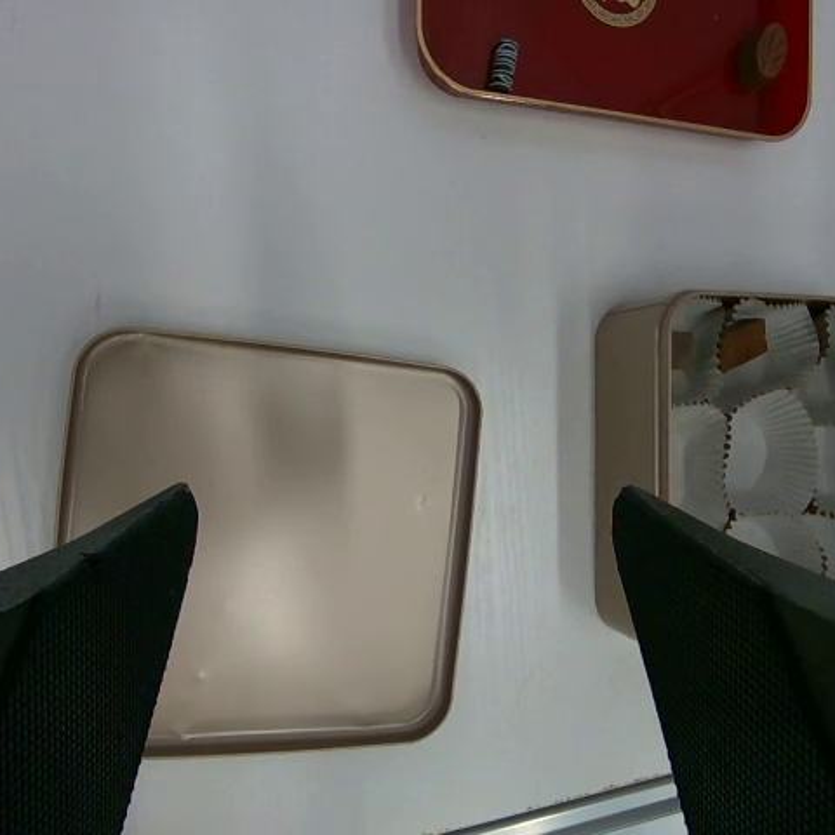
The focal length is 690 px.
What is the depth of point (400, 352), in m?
0.336
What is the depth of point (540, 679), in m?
0.365
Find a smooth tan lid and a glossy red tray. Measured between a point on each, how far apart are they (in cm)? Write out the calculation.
Smooth tan lid: at (326, 465), depth ≈ 32.5 cm
Glossy red tray: at (663, 68), depth ≈ 37.8 cm
Offset in the image plane ≈ 28.3 cm
Depth offset = 37.8 - 32.5 = 5.3 cm
Straight-line distance = √(offset in the image plane² + depth offset²) = √(28.3² + 5.3²) = 28.8 cm
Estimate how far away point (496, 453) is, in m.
0.354
